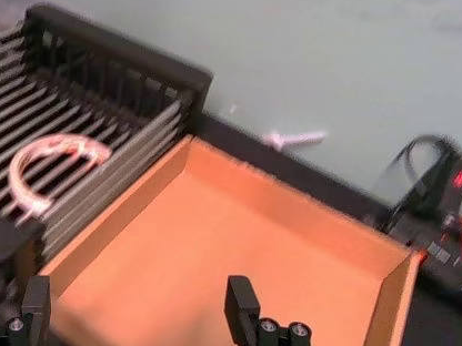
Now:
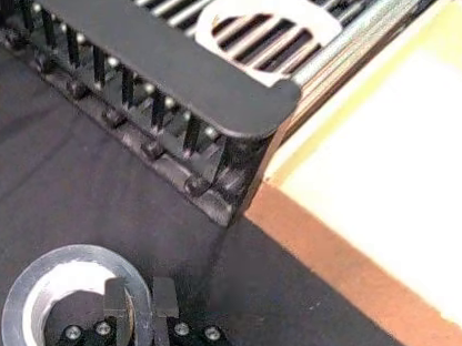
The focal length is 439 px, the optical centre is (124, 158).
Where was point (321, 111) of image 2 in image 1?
[85, 230]
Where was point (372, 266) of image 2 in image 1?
[105, 343]
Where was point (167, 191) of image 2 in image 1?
out of view
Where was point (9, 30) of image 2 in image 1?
out of view
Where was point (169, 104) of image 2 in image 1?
out of view
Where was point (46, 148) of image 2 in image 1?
out of view
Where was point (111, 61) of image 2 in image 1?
out of view
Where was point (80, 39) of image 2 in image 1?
out of view
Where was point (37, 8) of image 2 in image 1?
out of view
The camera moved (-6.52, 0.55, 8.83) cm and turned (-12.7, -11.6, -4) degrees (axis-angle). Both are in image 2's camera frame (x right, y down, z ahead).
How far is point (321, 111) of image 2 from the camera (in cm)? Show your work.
Same point in image 1: (85, 230)
Lens distortion: small
Corrected for the turn = (85, 230) rotated by (12.7, 11.6, 4) degrees = (173, 132)
Shift in x = 173 - 321 = -148 px
Pixels from centre = 173 - 124 = 49 px
Depth = (focal length · move right - pixels from centre · move ahead) / shift = (439 · (-6.52) - 49 · 8.83) / (-148) = (-2862.28 - 432.67) / (-148) = -3294.95 / (-148) = 22.3 cm
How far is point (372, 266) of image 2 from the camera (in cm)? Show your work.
Same point in image 1: (105, 343)
Lens distortion: small
Corrected for the turn = (105, 343) rotated by (12.7, 11.6, 4) degrees = (184, 239)
Shift in x = 184 - 372 = -188 px
Pixels from centre = 184 - 124 = 60 px
Depth = (focal length · move right - pixels from centre · move ahead) / shift = (439 · (-6.52) - 60 · 8.83) / (-188) = (-2862.28 - 529.8) / (-188) = -3392.08 / (-188) = 18.0 cm
